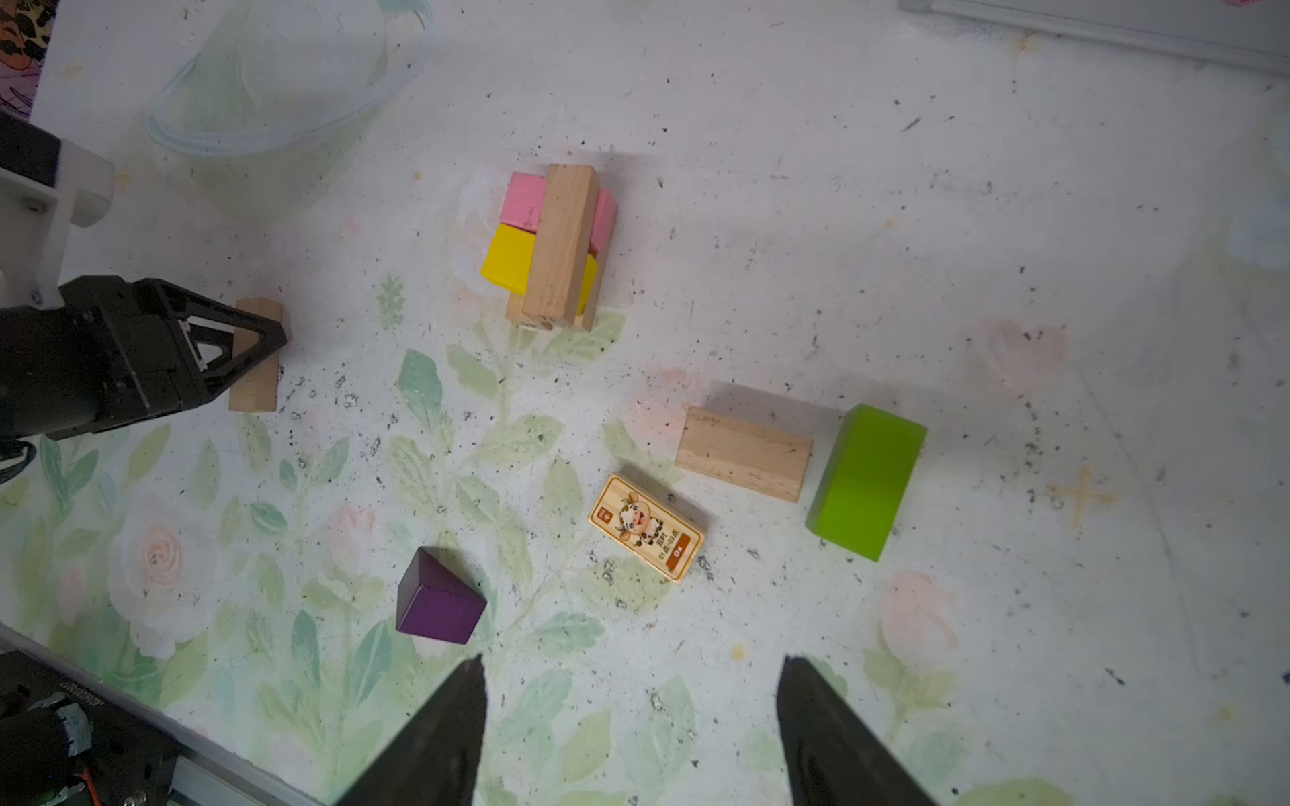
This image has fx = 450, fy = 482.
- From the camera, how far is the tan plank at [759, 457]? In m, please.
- Roughly 0.213 m from the viewpoint.
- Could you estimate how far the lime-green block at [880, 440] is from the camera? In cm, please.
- The depth is 20.2 cm.
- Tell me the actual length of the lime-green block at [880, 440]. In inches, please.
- It comes to about 2.3 in.
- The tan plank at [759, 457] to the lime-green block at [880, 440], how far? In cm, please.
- Roughly 5.3 cm.
